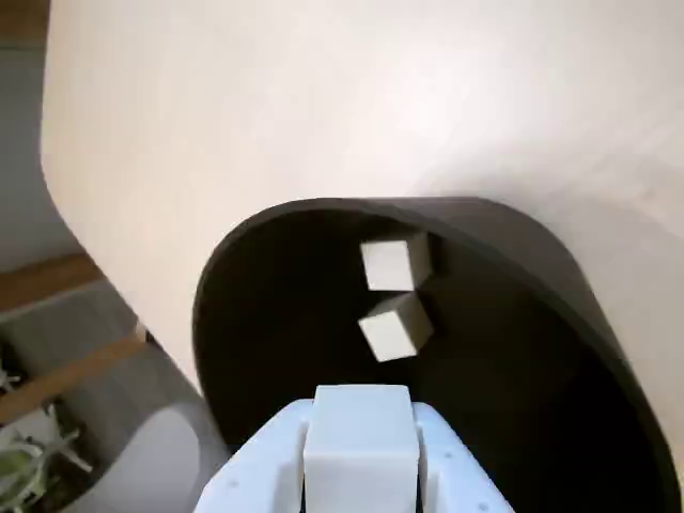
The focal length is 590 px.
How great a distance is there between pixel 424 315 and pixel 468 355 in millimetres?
23

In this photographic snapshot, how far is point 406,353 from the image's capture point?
219 mm

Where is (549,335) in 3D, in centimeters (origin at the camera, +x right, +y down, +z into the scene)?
(5.9, 2.9, 20.2)

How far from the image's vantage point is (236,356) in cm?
17.7

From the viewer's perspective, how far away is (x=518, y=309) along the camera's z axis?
0.206 meters

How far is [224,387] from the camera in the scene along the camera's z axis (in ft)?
0.565

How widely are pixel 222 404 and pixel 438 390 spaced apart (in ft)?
0.323

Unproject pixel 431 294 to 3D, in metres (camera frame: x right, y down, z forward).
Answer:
(0.018, 0.016, 0.224)

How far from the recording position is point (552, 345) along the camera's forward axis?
7.96 inches

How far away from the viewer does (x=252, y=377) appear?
0.186 metres

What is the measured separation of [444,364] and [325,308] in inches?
2.10

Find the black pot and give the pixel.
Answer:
(513, 353)

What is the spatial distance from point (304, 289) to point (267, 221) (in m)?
0.073

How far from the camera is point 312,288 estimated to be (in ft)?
0.685

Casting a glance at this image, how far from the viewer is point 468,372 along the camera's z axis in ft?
0.743

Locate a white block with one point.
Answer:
[361, 437]
